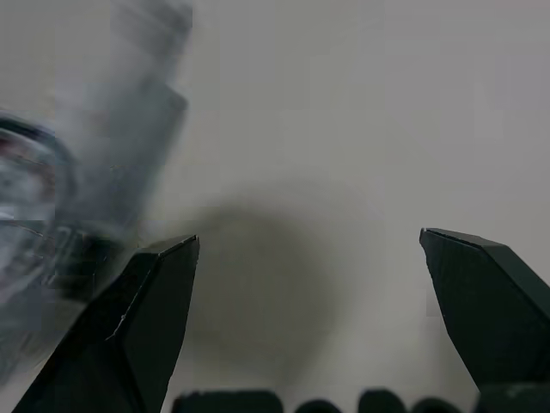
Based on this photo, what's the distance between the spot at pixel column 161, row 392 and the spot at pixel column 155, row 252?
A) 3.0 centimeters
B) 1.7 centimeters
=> A
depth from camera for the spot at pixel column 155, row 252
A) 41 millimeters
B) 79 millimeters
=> B
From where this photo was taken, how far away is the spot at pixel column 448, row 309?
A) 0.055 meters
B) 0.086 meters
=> B
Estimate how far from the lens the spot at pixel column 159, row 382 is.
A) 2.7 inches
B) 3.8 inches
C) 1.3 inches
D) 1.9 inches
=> A
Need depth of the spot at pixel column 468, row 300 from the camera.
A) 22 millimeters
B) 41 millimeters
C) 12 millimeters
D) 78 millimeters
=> D
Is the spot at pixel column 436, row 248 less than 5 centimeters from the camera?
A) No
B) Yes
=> A
